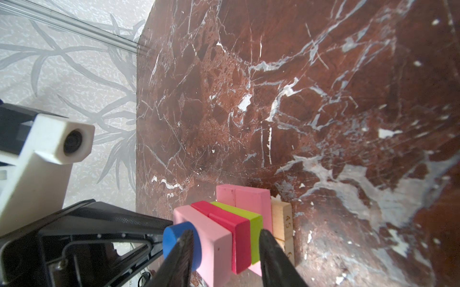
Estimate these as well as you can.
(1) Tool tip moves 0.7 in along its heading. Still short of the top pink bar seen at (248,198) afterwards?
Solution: Yes
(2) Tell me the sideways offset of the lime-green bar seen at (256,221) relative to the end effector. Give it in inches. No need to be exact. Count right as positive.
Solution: +1
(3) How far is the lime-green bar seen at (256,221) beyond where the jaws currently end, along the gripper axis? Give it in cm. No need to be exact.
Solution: 2
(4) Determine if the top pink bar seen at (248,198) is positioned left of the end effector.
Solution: No
